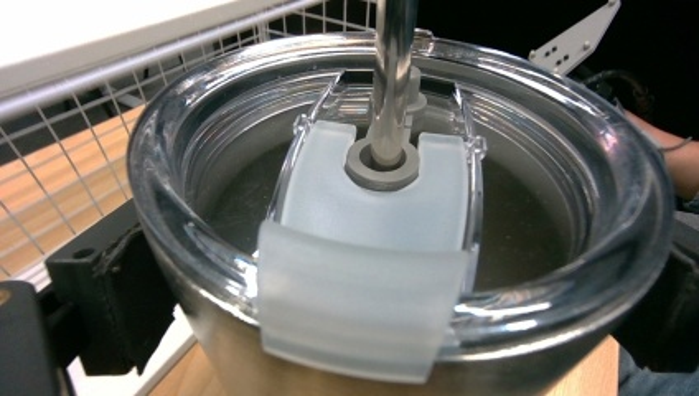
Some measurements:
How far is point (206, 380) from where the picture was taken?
232 mm

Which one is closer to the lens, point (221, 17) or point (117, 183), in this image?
point (221, 17)

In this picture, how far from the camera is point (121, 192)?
358 mm

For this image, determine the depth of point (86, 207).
341 mm

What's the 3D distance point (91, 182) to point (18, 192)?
66 mm

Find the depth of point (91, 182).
368 mm

